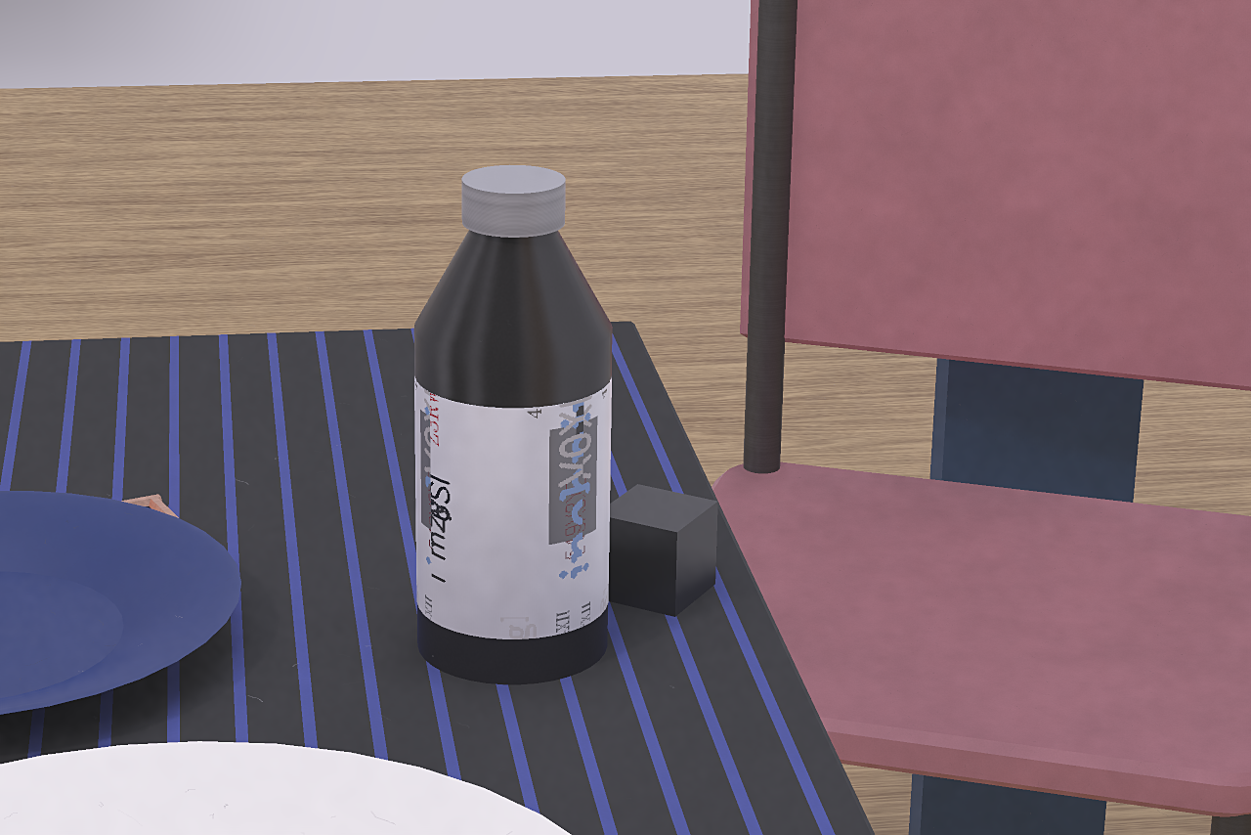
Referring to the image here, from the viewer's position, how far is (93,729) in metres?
0.797

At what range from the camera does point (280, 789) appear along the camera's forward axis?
736mm

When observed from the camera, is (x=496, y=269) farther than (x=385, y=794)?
Yes

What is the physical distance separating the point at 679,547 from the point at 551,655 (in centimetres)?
6.4

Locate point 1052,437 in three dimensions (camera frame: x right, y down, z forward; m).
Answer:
(0.337, 0.016, 2.197)

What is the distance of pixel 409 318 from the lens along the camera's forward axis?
12.563 feet

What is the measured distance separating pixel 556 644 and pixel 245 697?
93mm

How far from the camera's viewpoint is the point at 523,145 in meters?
4.681

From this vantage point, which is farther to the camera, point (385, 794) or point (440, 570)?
point (440, 570)

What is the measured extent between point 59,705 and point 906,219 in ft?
4.150

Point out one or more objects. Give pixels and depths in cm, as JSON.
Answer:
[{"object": "block", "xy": [661, 549], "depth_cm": 87.0}]

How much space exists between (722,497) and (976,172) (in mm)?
300

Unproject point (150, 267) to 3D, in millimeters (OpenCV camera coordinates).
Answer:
(-687, -217, 4023)

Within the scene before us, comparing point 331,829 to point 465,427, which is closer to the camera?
point 331,829

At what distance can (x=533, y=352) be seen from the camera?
793mm

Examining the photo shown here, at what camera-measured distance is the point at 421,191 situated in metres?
4.413

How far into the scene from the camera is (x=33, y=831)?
2.357 ft

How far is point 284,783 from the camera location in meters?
0.738
